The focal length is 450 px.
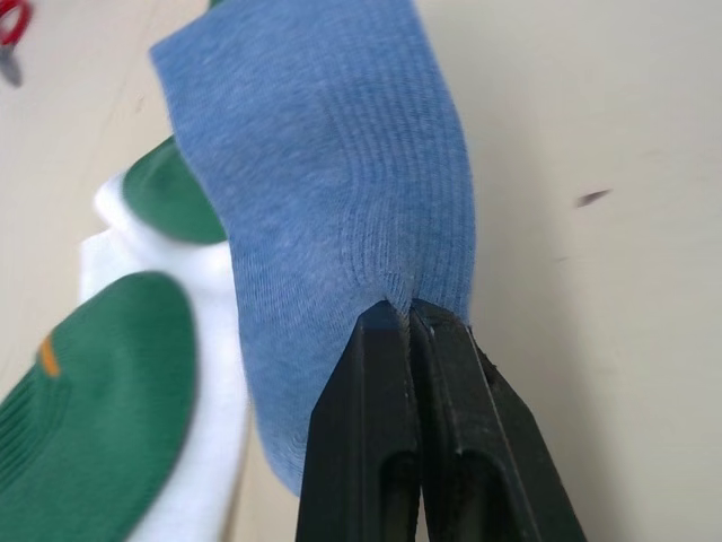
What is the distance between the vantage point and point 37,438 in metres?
0.134

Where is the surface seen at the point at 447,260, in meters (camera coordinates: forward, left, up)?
(0.104, -0.020, 0.002)

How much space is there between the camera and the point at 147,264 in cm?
16.4

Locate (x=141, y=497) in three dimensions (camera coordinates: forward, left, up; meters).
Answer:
(0.116, 0.057, -0.060)

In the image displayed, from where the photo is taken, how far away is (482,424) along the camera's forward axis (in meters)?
0.061

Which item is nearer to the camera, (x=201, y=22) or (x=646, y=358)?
(x=646, y=358)

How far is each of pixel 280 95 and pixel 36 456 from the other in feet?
0.419

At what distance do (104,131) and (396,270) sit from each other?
212 millimetres

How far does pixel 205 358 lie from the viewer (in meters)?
0.137

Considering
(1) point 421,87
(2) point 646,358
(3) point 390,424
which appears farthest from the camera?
(1) point 421,87

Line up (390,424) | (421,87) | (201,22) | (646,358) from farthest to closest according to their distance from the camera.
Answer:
(201,22) > (421,87) > (646,358) > (390,424)

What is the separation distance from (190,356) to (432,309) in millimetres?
84

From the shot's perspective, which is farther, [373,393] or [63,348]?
[63,348]

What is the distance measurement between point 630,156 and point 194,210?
0.132 metres

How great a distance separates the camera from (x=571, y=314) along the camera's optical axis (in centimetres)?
10.0

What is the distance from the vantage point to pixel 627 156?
4.32 inches

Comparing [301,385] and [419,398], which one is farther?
[301,385]

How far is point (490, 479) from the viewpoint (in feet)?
0.187

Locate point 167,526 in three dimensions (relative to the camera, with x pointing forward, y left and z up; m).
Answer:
(0.114, 0.050, -0.066)

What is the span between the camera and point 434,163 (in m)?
0.111

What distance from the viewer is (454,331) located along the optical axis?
78 millimetres

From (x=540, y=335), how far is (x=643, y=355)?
2.0cm
